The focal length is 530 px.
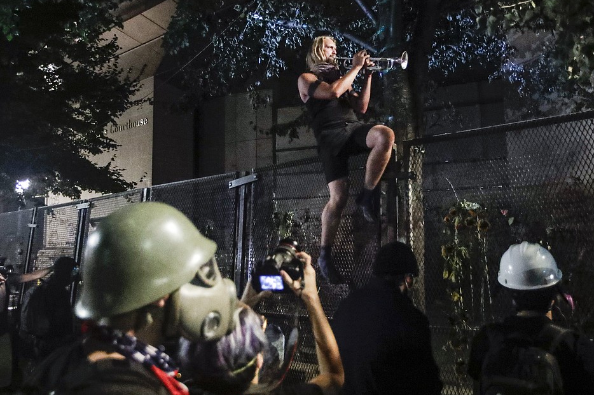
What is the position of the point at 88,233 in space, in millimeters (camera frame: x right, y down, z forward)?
(-3172, 545, 8025)

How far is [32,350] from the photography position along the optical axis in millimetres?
6459

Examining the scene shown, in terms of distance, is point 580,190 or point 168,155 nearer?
point 580,190

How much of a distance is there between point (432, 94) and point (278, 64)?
12.2ft

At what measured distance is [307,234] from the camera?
16.7 feet

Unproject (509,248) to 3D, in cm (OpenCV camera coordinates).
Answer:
(142, 34, 363)

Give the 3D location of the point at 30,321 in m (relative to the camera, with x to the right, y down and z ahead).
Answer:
(-2.82, 1.31, 5.60)

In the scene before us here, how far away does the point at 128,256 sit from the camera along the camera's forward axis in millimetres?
1677

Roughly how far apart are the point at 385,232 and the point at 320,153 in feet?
2.89

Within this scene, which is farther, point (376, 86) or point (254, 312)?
point (376, 86)

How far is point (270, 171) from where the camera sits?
17.9 ft

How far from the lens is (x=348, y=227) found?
187 inches

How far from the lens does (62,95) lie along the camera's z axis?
55.8 ft

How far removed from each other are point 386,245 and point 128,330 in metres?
2.13

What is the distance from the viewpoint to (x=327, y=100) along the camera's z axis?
178 inches

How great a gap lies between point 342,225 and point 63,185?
50.4ft

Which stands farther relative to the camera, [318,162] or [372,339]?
[318,162]

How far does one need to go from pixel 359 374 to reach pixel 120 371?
6.61ft

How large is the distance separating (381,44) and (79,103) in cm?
1390

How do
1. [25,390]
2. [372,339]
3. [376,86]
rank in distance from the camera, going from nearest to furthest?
1. [25,390]
2. [372,339]
3. [376,86]

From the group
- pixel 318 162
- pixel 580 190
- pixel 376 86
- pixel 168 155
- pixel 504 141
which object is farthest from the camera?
pixel 168 155

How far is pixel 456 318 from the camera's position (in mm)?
4409

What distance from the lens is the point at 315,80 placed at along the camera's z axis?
176 inches
